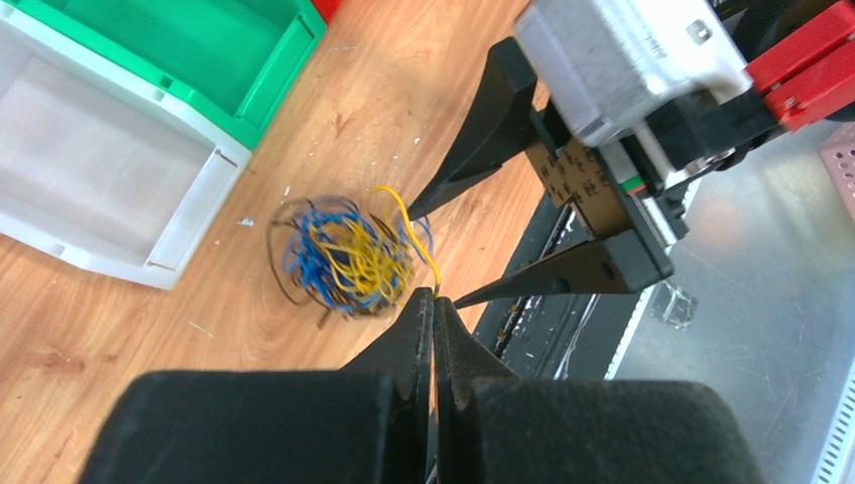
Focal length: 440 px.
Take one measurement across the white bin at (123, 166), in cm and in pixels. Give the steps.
True size ≈ 12.0 cm
Edges: (32, 246), (129, 73)
Size in the image = √((129 − 32)² + (246 − 73)²) = 198 px
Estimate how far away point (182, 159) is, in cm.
34.7
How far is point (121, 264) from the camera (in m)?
0.281
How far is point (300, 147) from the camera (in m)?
0.376
